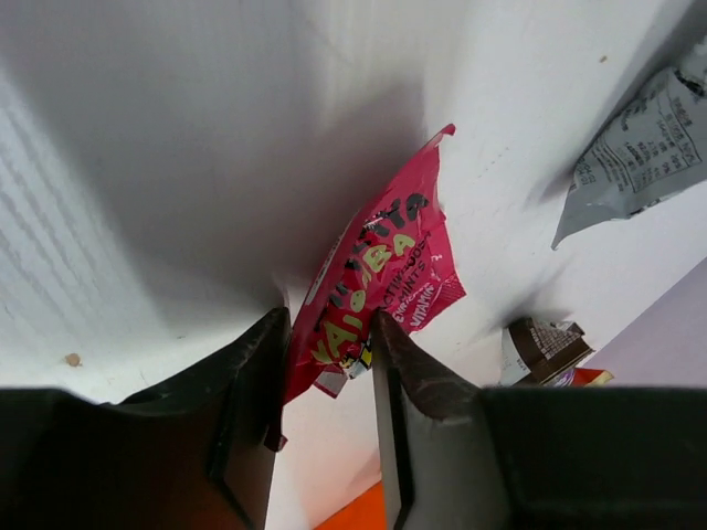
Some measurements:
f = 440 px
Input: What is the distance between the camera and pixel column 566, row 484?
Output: Depth: 2.9 cm.
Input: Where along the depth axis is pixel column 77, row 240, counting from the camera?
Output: Its depth is about 9.5 cm.
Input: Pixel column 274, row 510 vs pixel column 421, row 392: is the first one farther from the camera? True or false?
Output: True.
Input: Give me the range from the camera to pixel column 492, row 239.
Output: Estimated at 18.3 cm.
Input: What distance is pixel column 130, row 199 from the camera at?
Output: 9.3 cm.
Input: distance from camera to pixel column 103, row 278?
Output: Somewhere near 10.6 cm.
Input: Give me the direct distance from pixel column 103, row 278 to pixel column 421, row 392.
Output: Close to 8.1 cm.
